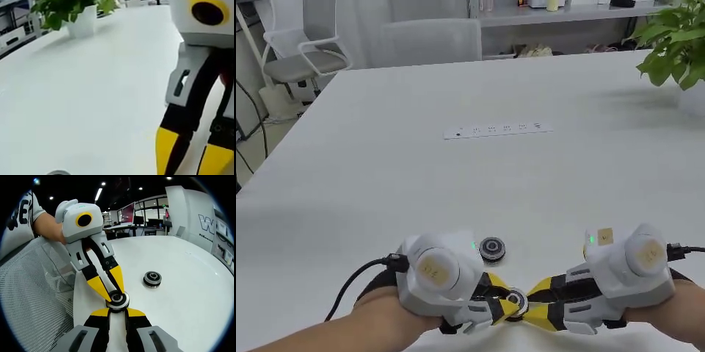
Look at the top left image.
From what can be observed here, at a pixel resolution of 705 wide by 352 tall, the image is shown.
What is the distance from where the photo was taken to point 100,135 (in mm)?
215

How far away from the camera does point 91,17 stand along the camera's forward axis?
0.772 m

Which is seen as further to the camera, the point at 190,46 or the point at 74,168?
the point at 74,168

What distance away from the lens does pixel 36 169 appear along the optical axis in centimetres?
18.7

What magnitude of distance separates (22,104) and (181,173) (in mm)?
326

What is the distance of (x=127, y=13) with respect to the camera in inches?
51.95

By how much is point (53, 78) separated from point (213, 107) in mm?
340

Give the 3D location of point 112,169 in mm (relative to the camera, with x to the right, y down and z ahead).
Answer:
(-8, 78, 168)

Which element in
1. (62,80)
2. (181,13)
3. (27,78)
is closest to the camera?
(181,13)

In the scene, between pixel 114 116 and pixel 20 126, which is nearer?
pixel 114 116

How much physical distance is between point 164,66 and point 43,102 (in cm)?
23.9

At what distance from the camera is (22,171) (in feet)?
0.618

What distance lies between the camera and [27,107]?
0.325 metres

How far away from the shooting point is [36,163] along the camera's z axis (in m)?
0.196

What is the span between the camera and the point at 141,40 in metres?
0.545

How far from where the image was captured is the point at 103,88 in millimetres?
316

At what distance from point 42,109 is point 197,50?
26.0 cm

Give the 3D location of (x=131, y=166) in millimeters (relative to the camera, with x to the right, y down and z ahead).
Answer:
(11, 75, 165)

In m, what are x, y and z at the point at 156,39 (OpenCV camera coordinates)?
(0.110, -0.144, 0.528)

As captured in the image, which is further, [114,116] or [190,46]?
[114,116]

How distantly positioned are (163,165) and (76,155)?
0.104 meters

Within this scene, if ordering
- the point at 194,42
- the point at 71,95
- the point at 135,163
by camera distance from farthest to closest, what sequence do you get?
the point at 71,95 → the point at 135,163 → the point at 194,42

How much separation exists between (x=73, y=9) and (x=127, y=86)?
52.5 centimetres
